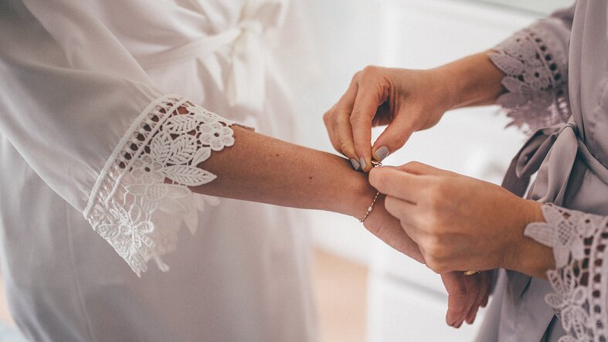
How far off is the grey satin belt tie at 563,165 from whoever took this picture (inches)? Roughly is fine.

I'd estimate 26 in.

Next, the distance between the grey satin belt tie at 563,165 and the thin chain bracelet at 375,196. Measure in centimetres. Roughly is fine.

About 16 cm, straight-line.

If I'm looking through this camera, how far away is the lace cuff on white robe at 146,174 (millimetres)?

Around 640 mm.

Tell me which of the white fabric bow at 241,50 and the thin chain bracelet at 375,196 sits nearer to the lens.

The thin chain bracelet is nearer.

